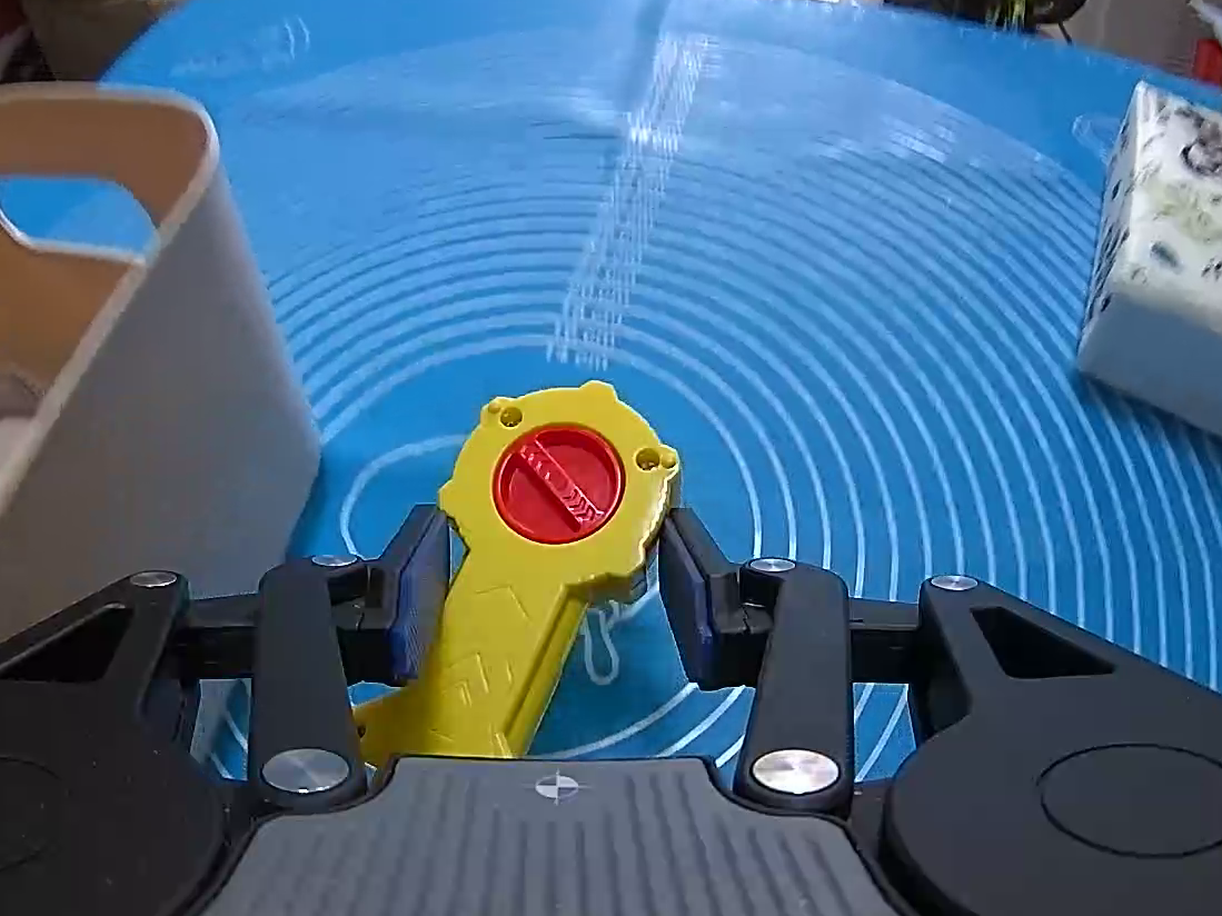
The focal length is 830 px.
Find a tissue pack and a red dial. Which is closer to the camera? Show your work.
Tissue pack: pixel (1216, 282), depth ≈ 19.7 cm
Red dial: pixel (560, 486), depth ≈ 14.0 cm
Depths: 14.0 < 19.7
Closer to the camera: red dial
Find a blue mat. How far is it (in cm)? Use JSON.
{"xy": [895, 338], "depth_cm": 26.2}
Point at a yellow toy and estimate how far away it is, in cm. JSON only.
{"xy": [548, 558], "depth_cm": 13.0}
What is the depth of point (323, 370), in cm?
27.4
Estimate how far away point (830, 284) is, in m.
0.280
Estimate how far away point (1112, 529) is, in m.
0.206
